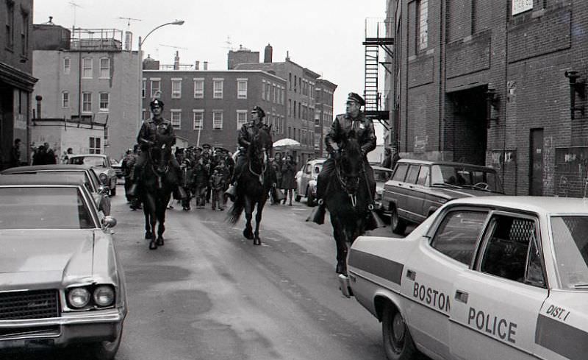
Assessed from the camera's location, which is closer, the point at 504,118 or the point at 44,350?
the point at 44,350

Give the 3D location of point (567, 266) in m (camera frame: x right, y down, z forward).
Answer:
(1.55, 0.49, 4.02)

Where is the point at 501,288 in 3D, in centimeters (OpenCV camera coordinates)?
(125, 65, 426)

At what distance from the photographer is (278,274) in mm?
9977

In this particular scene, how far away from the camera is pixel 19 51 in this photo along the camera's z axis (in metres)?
28.5

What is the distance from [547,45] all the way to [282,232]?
28.4 feet

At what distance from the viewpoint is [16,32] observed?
1104 inches

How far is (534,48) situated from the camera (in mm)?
19031

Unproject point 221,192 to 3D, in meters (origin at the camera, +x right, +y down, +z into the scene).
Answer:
(-2.31, 0.40, 22.59)

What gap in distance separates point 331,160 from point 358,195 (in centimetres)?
74

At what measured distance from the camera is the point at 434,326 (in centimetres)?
489

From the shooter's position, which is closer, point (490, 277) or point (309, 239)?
point (490, 277)

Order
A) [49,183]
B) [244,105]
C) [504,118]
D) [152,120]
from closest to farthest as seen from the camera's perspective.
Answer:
1. [49,183]
2. [152,120]
3. [504,118]
4. [244,105]

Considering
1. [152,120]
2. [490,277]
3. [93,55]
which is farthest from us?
[93,55]

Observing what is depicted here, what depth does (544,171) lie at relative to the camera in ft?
60.9

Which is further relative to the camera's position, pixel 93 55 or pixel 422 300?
pixel 93 55

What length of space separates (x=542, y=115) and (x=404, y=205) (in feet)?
17.2

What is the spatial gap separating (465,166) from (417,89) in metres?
12.8

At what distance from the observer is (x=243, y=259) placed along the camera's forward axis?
37.4 ft

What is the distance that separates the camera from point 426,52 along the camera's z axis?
26.4 meters

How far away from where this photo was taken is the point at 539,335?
149 inches

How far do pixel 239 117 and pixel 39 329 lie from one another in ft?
234

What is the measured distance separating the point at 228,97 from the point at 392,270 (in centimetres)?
7104
